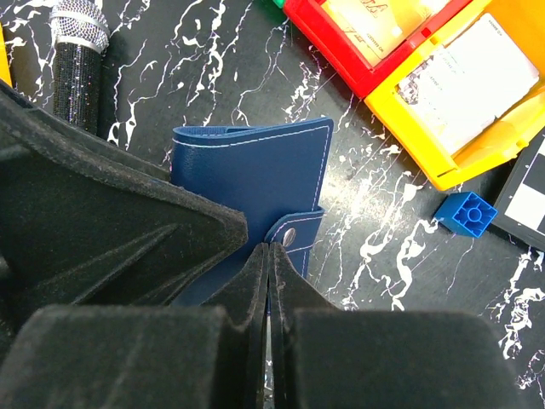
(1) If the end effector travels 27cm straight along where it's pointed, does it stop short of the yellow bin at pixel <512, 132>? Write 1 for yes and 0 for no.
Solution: 0
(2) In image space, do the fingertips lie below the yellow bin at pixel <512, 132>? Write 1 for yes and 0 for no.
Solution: 1.
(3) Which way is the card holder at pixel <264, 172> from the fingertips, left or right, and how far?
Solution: Estimate: 0.2cm to the left.
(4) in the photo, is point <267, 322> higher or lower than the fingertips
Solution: Point <267, 322> is lower in the photo.
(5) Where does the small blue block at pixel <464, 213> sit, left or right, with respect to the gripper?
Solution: From what I can see, right.
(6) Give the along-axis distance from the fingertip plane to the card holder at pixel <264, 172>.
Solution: It's 1.3cm.
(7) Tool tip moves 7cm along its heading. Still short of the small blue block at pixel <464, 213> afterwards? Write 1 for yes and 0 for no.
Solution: 1
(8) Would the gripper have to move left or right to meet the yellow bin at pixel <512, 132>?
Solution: My answer: right.
